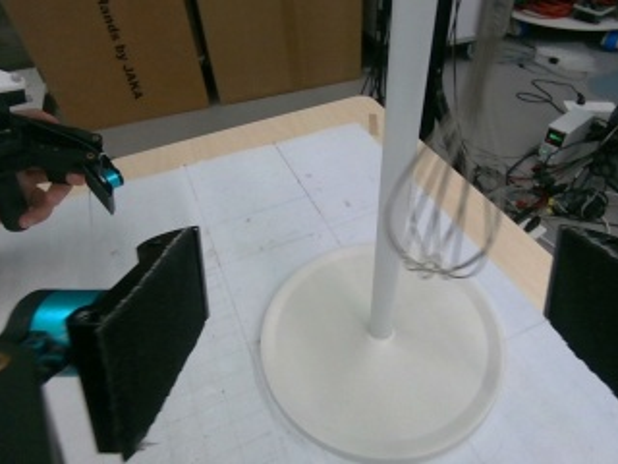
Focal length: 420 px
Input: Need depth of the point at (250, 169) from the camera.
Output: 56.5 cm.
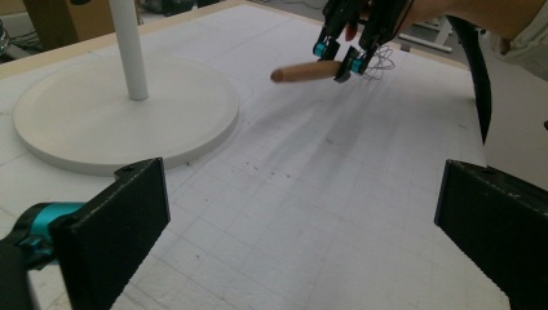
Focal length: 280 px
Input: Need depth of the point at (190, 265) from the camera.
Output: 17.5 cm.
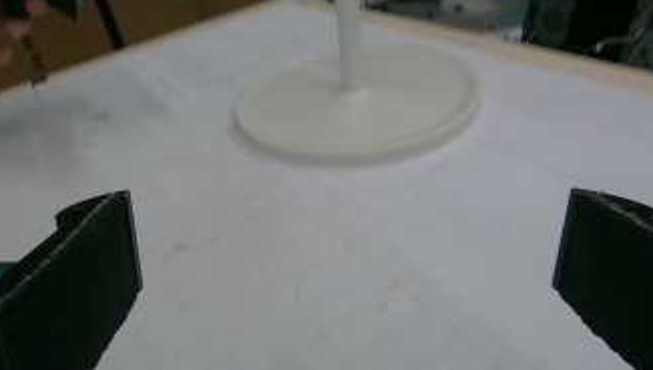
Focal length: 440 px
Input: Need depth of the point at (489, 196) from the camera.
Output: 26.7 cm.
